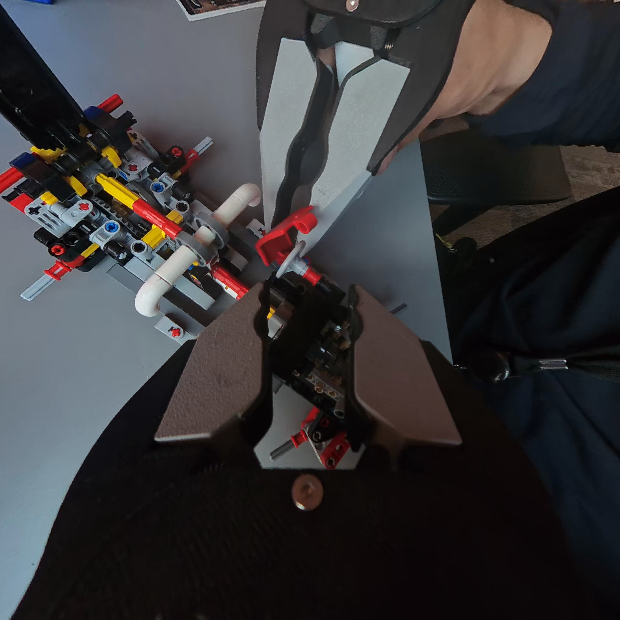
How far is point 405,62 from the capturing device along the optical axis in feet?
0.358

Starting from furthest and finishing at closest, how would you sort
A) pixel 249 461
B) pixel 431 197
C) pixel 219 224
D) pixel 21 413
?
pixel 431 197 → pixel 21 413 → pixel 219 224 → pixel 249 461

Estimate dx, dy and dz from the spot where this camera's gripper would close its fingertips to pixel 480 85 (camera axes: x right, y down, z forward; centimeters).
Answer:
(10.0, -11.7, 0.0)

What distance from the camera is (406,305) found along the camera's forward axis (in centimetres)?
20.6

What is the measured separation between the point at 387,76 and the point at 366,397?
0.133m

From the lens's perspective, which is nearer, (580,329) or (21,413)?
(21,413)

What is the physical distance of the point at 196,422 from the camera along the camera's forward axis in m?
0.066

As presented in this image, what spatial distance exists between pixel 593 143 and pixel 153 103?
0.349 m

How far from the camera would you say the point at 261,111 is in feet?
0.452

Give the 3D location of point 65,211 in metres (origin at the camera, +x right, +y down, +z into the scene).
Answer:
(-0.114, -0.046, 0.121)

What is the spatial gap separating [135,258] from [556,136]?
31.6 cm

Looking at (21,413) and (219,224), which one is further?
(21,413)

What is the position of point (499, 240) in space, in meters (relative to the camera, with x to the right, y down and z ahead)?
(0.321, -0.118, 0.441)

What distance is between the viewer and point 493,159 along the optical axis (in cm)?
30.2

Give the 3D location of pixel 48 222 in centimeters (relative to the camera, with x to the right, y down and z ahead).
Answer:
(-12.2, -4.1, 12.1)

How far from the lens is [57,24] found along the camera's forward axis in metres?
0.170

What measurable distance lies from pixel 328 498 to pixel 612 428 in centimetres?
23.6

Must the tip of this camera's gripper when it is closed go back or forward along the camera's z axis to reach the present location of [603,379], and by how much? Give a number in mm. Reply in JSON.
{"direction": "forward", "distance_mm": 25}

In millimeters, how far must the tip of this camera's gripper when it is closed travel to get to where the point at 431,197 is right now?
213

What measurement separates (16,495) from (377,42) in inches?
10.63

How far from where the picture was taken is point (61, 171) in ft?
0.367

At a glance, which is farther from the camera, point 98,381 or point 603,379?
point 603,379

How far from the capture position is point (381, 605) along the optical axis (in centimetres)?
3.8

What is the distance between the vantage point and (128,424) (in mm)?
65

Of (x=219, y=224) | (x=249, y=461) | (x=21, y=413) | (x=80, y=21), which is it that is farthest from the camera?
(x=80, y=21)

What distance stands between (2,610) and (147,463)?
6.27 inches

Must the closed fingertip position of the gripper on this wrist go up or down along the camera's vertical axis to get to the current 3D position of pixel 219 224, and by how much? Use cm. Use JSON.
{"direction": "up", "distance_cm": 2.2}
